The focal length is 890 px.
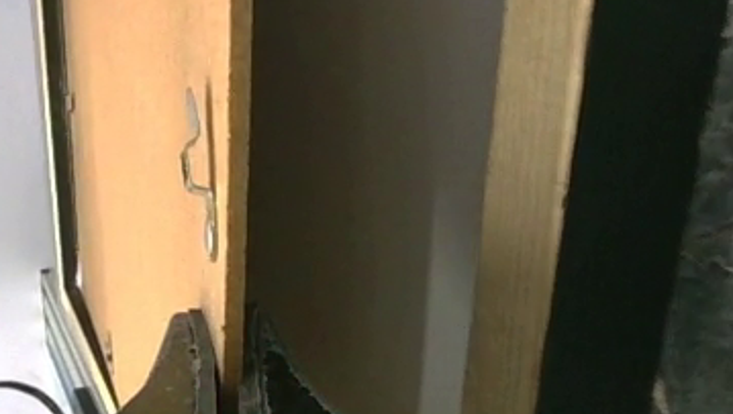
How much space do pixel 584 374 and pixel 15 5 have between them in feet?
2.305

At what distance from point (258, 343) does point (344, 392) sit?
0.082 meters

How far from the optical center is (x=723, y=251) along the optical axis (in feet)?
0.375

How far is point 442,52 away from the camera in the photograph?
0.514 ft

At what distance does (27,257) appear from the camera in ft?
2.562

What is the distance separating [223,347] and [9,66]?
69.6cm

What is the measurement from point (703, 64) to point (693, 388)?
0.042 meters

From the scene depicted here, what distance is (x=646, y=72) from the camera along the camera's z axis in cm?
11.7

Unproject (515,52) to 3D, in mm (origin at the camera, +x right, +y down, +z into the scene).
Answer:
(21, -23, 135)

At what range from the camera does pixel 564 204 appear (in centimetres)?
12.4

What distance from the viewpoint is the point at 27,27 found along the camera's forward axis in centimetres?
72.8

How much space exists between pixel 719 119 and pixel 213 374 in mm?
69

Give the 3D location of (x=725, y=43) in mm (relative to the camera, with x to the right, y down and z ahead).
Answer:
(41, -19, 111)

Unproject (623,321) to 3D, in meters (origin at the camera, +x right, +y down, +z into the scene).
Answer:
(0.035, 0.016, 0.126)

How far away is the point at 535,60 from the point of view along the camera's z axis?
0.423 ft

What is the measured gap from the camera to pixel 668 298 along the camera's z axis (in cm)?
12.3

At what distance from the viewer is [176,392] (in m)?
0.101
